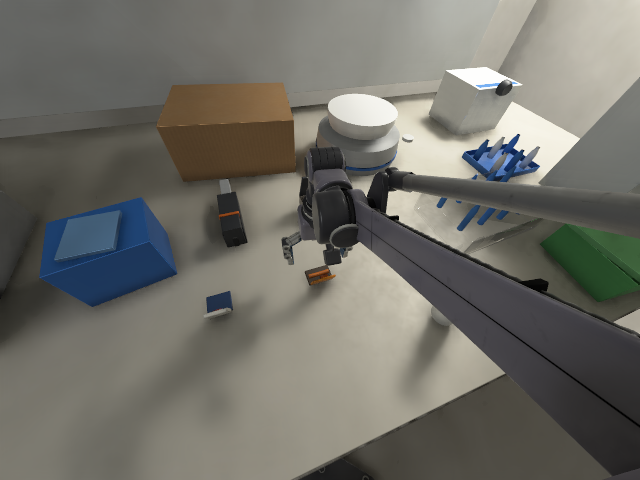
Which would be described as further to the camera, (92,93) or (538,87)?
(538,87)

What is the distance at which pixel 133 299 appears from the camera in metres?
0.524

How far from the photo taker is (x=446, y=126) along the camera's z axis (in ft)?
3.500

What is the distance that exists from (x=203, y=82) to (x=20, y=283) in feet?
2.581

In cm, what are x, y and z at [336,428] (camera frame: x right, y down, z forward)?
(2.8, 31.8, 40.6)

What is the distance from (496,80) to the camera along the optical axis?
0.961 m

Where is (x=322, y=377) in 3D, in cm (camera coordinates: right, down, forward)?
(0.5, 25.8, 45.1)

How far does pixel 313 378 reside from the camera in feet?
1.474

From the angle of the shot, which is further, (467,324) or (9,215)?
(9,215)

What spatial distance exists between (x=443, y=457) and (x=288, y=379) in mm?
980

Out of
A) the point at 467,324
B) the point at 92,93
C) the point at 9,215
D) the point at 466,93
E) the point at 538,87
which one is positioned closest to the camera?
the point at 467,324

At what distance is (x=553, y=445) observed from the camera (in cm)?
100.8

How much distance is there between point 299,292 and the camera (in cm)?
55.4

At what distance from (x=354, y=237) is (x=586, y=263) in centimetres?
69.2

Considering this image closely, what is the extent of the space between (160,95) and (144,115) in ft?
2.579

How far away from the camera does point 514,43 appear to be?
77.06 inches

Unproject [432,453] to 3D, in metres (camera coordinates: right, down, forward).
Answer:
(0.456, 0.865, 0.973)

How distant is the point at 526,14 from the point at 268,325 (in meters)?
2.745

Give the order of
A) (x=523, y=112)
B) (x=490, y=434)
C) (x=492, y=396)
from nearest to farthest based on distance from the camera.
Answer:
(x=490, y=434) → (x=492, y=396) → (x=523, y=112)

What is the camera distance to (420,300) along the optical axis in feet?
1.827

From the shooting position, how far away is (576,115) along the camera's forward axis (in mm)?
1713

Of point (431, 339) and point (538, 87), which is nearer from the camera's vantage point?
point (431, 339)

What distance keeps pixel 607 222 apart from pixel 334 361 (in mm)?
459
